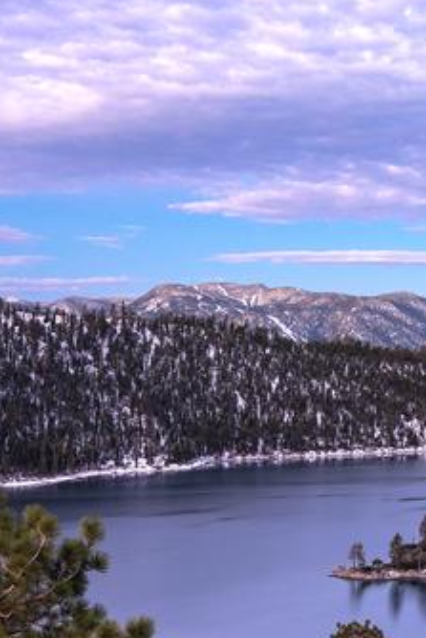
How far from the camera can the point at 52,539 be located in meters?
13.7

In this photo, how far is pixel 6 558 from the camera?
1328cm

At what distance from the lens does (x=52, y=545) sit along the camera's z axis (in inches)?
539

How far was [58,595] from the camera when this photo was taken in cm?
1368
